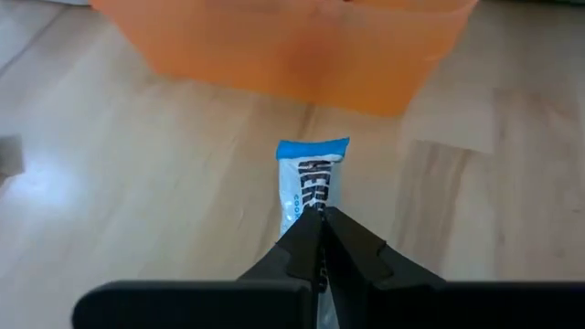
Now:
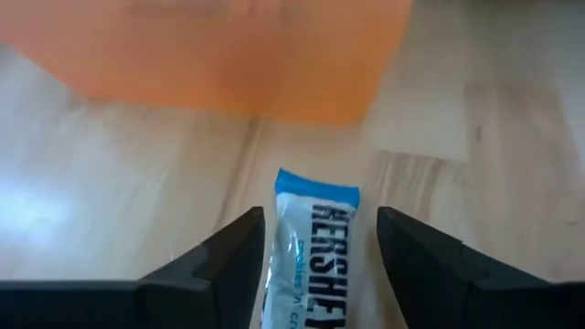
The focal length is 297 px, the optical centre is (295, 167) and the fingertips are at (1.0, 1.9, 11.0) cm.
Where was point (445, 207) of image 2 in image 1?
[470, 190]
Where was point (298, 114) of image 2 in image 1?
[349, 103]
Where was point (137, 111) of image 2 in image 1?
[207, 90]
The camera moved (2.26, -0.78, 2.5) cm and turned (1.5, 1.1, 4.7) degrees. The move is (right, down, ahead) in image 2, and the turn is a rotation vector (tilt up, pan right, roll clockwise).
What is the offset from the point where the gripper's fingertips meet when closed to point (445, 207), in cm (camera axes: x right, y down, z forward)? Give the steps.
In image 1: (470, 190)
Lens distortion: small
With the camera's turn undone = (470, 190) rotated by (-1.5, -1.1, -4.7) degrees = (464, 183)
Parallax in y = 183 − 207 = -24 px
Pixels from centre = 183 − 167 = 16 px
Depth = (focal length × move down − pixels from centre × move ahead) / parallax = (297 × (-0.78) − 16 × 2.5) / (-24) = (-231.66 − 40) / (-24) = -271.66 / (-24) = 11.3 cm
Right of the camera = (x − centre x) × depth / focal length = (445 − 295) × 11.3 / 297 = 5.7 cm
Down from the camera = (y − centre y) × depth / focal length = (207 − 167) × 11.3 / 297 = 1.5 cm
From the fingertips = (right, down, depth) − fingertips = (5.7, 1.5, 11.3) − (1.0, 1.9, 11.0) = (4.7, -0.4, 0.3) cm
Would the fingertips close on that exact spot? maybe
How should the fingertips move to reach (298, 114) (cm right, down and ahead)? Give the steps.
In image 1: (349, 103)
Lens distortion: small
With the camera's turn undone = (349, 103) rotated by (-1.5, -1.1, -4.7) degrees = (338, 107)
Parallax in x = 338 − 298 = 40 px
Pixels from centre = 338 − 295 = 43 px
Depth = (focal length × move right − pixels from centre × move ahead) / parallax = (297 × 2.26 − 43 × 2.5) / 40 = (671.22 − 107.5) / 40 = 563.72 / 40 = 14.1 cm
Right of the camera = (x − centre x) × depth / focal length = (298 − 295) × 14.1 / 297 = 0.1 cm
Down from the camera = (y − centre y) × depth / focal length = (114 − 167) × 14.1 / 297 = -2.5 cm
From the fingertips = (right, down, depth) − fingertips = (0.1, -2.5, 14.1) − (1.0, 1.9, 11.0) = (-0.9, -4.4, 3.1) cm
Would the fingertips close on that exact spot? no
